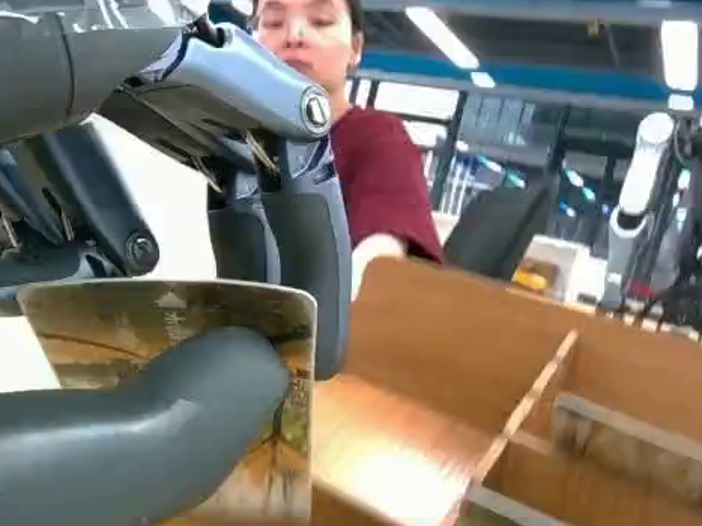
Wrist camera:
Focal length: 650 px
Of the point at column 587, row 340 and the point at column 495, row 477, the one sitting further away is the point at column 587, row 340.
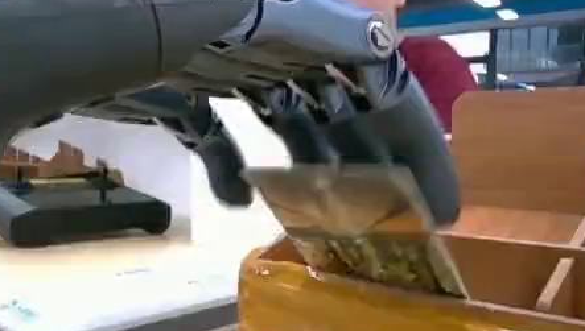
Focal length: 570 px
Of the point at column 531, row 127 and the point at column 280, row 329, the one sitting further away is the point at column 531, row 127.
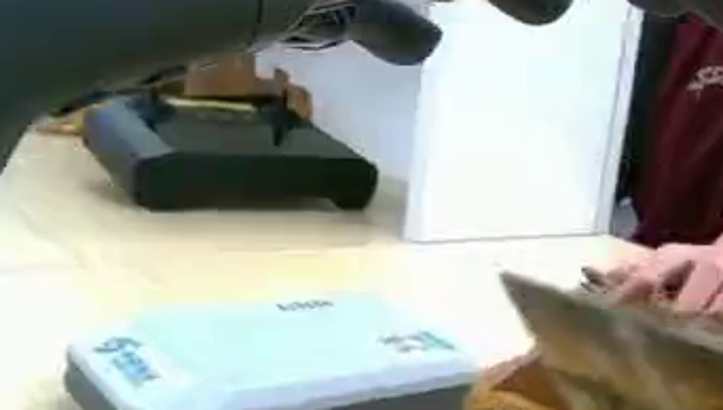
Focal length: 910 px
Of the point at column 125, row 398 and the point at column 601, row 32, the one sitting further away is the point at column 601, row 32.
